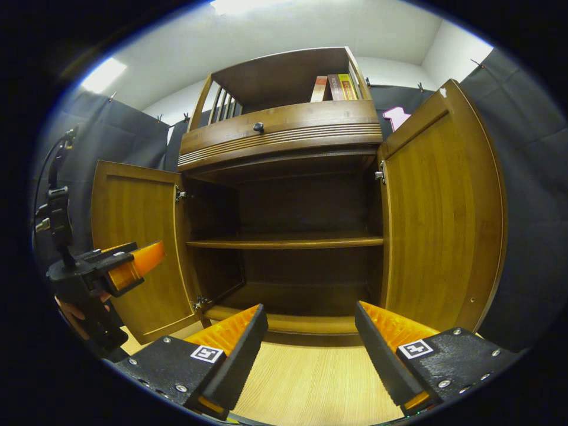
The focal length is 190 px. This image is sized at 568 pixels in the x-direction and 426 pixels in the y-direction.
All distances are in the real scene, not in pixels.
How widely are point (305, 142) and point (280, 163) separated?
95mm

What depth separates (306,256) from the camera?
32.37 inches

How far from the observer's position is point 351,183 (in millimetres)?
765

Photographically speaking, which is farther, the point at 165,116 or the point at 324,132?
the point at 165,116

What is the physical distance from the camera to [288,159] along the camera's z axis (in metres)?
0.45

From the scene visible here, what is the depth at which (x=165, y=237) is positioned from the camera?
0.47m

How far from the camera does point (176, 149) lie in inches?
48.61

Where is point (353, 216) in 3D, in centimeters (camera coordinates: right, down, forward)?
(29.3, 1.5, 75.8)

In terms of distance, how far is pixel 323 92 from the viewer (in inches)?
22.60

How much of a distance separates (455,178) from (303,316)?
1.932ft

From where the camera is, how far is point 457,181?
5.06 inches

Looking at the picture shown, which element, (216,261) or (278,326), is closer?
(278,326)

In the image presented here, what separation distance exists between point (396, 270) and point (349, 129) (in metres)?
0.37

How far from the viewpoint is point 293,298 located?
2.222ft

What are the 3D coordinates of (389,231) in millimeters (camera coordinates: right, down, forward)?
(217, 43, 347)

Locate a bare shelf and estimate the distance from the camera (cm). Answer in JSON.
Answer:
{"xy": [287, 242], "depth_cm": 44.7}

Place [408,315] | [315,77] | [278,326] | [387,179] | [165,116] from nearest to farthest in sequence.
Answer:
[408,315]
[387,179]
[278,326]
[315,77]
[165,116]

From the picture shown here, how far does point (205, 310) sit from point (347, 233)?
1.905 feet
